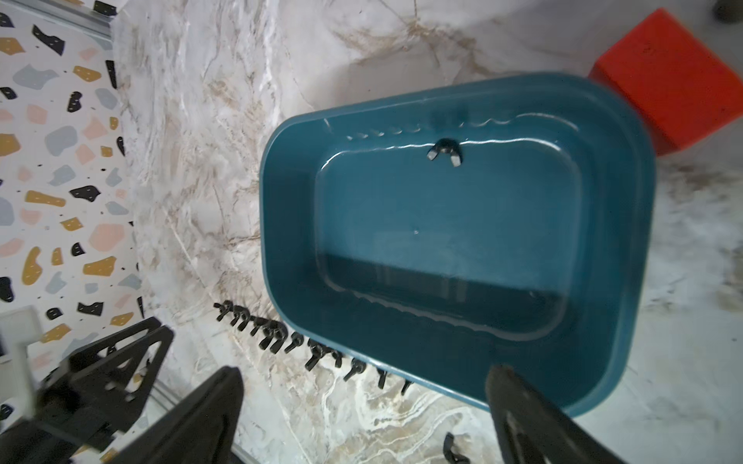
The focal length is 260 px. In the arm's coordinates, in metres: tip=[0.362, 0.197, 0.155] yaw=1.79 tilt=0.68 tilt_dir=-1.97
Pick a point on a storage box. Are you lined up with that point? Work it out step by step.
Storage box: at (442, 241)
Going straight down, the gripper lands at: (460, 285)
Offset right in the image ≈ -0.014 m
Offset up in the image ≈ 0.032 m
Image right, in the arm's axes = (cos(yaw), sin(yaw)) = (cos(1.79), sin(1.79)) = (-0.217, 0.976)
Image up, in the arm's axes = (-sin(yaw), cos(yaw)) = (-0.976, -0.217)
Move = offset right × image right + offset up × image up = -0.014 × (-0.217, 0.976) + 0.032 × (-0.976, -0.217) = (-0.028, -0.021) m
Goal = tip + move = (0.362, 0.197) + (-0.028, -0.021) = (0.334, 0.176) m
Distance to move = √((-0.028)² + (-0.021)²) = 0.035 m
Lined up (within 0.02 m)? 0.035 ≥ 0.02, so no
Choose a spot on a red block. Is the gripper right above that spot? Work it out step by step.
Red block: at (668, 80)
Going straight down, the gripper lands at: (460, 285)
Offset right in the image ≈ 0.097 m
Offset up in the image ≈ 0.114 m
Image right, in the arm's axes = (cos(yaw), sin(yaw)) = (cos(1.79), sin(1.79)) = (-0.217, 0.976)
Image up, in the arm's axes = (-sin(yaw), cos(yaw)) = (-0.976, -0.217)
Move = offset right × image right + offset up × image up = 0.097 × (-0.217, 0.976) + 0.114 × (-0.976, -0.217) = (-0.132, 0.070) m
Goal = tip + move = (0.362, 0.197) + (-0.132, 0.070) = (0.230, 0.267) m
Distance to move = √((-0.132)² + 0.070²) = 0.149 m
Lined up (within 0.02 m)? 0.149 ≥ 0.02, so no
